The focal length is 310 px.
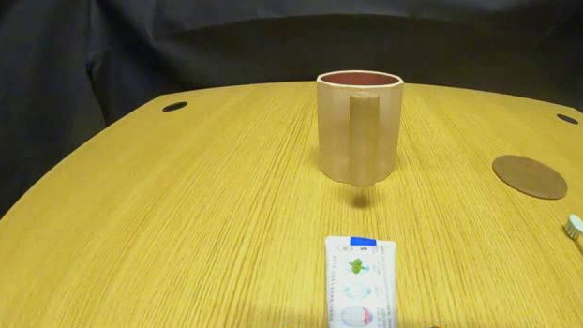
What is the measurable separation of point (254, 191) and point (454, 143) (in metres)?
0.245

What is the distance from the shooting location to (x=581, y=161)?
282 mm

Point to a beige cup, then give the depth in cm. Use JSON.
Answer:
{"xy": [360, 125], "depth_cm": 20.3}

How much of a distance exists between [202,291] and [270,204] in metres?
0.103

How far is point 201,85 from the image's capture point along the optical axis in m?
0.679

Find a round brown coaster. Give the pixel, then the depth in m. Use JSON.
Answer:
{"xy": [529, 176], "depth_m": 0.253}

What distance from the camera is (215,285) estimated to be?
177 millimetres

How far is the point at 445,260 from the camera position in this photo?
0.557 feet

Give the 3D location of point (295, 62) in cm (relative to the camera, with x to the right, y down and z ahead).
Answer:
(-0.2, -24.9, 61.6)

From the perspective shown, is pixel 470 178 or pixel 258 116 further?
pixel 258 116

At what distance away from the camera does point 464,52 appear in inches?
20.63

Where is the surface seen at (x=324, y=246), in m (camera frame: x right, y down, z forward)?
(0.022, 0.064, 0.199)

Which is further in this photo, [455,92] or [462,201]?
[455,92]

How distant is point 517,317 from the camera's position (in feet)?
0.383

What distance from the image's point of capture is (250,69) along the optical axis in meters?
0.640

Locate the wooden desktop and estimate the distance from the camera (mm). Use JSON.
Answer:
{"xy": [144, 248], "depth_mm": 215}

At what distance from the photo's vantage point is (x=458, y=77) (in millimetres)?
560

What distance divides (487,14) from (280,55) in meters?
0.444

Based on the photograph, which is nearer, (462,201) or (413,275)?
(413,275)

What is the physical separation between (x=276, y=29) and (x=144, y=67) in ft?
1.119
